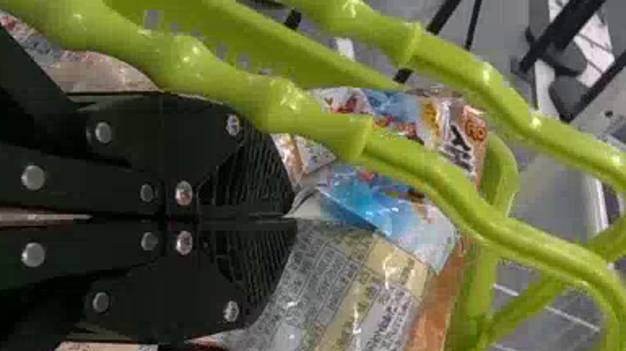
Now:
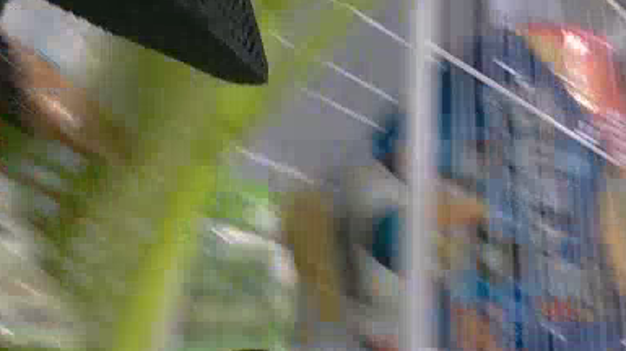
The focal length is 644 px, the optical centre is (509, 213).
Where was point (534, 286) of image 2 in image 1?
out of view
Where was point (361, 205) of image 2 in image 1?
out of view
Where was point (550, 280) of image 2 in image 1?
out of view
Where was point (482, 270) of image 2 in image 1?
out of view
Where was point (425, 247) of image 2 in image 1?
out of view
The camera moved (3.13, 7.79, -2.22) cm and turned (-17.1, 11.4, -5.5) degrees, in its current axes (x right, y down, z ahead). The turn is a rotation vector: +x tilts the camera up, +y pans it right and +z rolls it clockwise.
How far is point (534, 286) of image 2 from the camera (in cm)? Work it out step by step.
In image 1: out of view, so can't triangulate
Depth by eye ≈ 43.0 cm
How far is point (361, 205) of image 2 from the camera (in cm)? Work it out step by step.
In image 1: out of view, so can't triangulate
Depth by eye ≈ 49.5 cm
